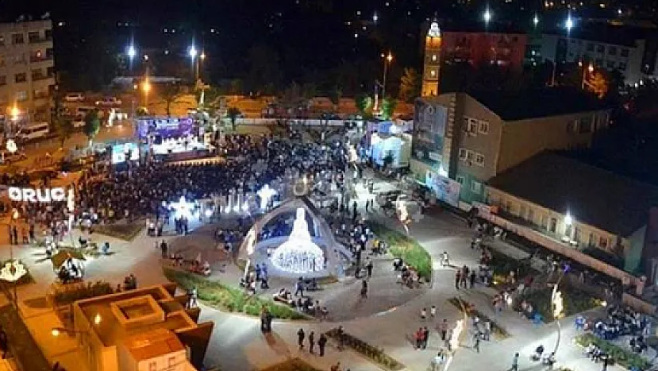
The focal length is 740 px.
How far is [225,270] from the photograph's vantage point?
114 ft

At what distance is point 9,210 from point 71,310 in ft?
49.9

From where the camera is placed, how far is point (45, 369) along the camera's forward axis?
2585 centimetres

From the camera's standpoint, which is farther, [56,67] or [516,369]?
[56,67]

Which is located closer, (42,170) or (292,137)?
(42,170)

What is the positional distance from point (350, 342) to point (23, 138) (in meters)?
35.5

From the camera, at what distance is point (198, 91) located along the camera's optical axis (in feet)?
226

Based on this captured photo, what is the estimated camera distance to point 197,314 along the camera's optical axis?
86.9 feet

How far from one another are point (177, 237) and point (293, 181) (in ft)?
32.5

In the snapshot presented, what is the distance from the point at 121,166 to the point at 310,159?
12.7 metres

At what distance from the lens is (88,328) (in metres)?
25.0

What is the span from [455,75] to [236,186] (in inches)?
1464

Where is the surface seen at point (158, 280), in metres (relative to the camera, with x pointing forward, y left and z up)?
(33.50, 7.73, -4.32)

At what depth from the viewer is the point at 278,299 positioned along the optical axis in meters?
32.0

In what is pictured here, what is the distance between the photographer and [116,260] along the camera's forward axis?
35367mm

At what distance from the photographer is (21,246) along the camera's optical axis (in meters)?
36.4

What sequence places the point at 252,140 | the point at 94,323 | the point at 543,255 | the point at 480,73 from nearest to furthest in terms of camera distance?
the point at 94,323, the point at 543,255, the point at 252,140, the point at 480,73

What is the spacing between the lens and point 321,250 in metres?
34.7

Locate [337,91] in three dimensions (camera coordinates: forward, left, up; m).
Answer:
(73.55, -0.88, 9.35)

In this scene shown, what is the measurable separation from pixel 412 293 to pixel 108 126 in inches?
1400

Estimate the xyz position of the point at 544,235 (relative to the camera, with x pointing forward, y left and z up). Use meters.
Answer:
(38.93, -11.44, -2.66)

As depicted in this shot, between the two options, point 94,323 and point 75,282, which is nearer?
point 94,323

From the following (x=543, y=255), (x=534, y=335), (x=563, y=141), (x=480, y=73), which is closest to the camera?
(x=534, y=335)
